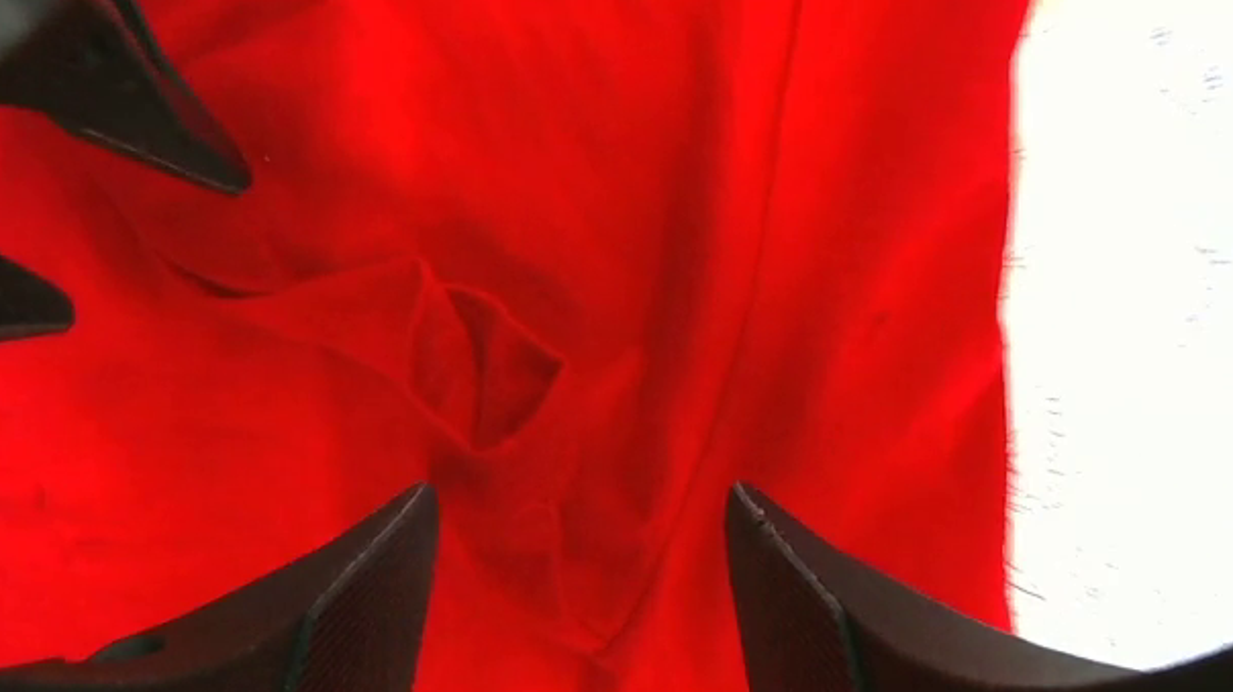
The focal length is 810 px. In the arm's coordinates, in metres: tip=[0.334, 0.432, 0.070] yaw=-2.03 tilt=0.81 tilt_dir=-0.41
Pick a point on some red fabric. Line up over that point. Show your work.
Red fabric: pixel (623, 215)
Spot straight below the gripper: (591, 469)
Gap right in the picture: about 0.008 m
Gap up in the picture: about 0.059 m
Picture right, in the arm's axes = (cos(yaw), sin(yaw)) = (cos(-2.03), sin(-2.03)) = (-0.443, -0.896)
Picture up, in the arm's axes = (-sin(yaw), cos(yaw)) = (0.896, -0.443)
Move = gap right * picture right + gap up * picture up = 0.008 * (-0.443, -0.896) + 0.059 * (0.896, -0.443) = (0.049, -0.033) m
Goal = tip + move = (0.334, 0.432) + (0.049, -0.033) = (0.383, 0.399) m
Length of the move = sqrt(0.049^2 + (-0.033)^2) = 0.059 m
Lined up to begin with (within 0.02 m)? 0.059 >= 0.02, so no
